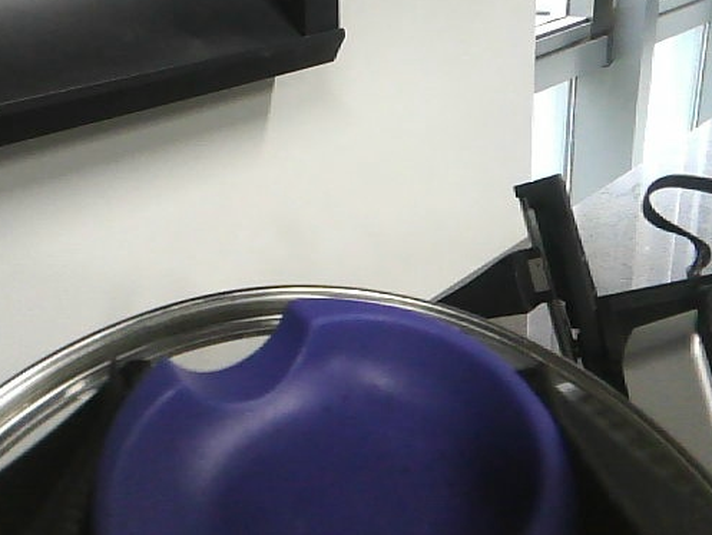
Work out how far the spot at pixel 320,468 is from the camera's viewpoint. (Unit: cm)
10.4 centimetres
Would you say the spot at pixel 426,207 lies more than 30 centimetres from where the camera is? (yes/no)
yes
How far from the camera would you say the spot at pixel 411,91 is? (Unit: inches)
25.9 inches
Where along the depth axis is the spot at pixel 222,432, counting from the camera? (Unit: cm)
10.3 centimetres
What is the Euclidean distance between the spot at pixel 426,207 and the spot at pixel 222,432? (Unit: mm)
643 millimetres
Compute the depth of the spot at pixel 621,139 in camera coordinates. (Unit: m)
1.704 metres
